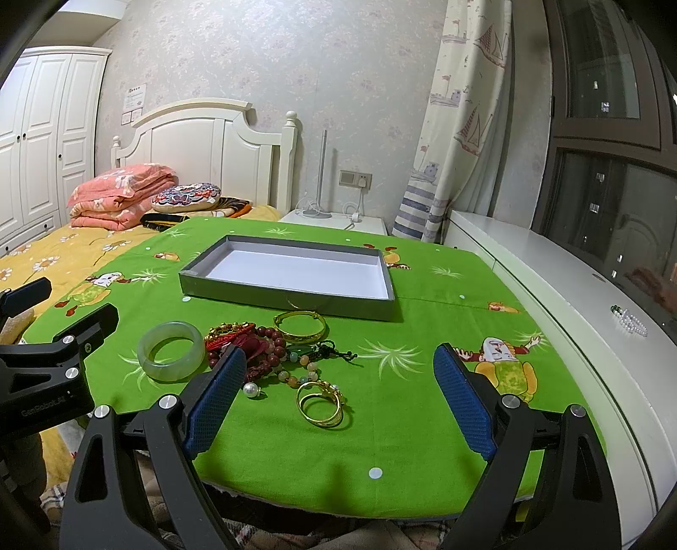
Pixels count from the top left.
Which sits closer to the camera, the spot at (474, 158) or the spot at (549, 383), in this frame?
[1] the spot at (549, 383) [2] the spot at (474, 158)
1
How far is the spot at (149, 142) away from the spot at (351, 378)?
[1] 127.7 cm [2] 194.8 cm
2
How far is the spot at (526, 251) to the spot at (438, 477)?
[1] 23.7 cm [2] 55.4 cm [3] 36.2 cm [4] 15.5 cm
2
